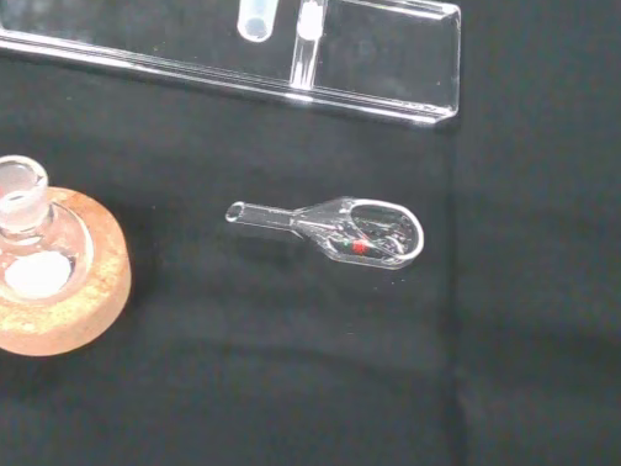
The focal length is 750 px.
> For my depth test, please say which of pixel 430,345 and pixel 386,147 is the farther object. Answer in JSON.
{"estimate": "pixel 386,147"}
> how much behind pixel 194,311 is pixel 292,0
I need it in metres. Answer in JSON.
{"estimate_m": 0.121}
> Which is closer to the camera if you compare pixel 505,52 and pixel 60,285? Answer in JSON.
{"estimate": "pixel 60,285"}
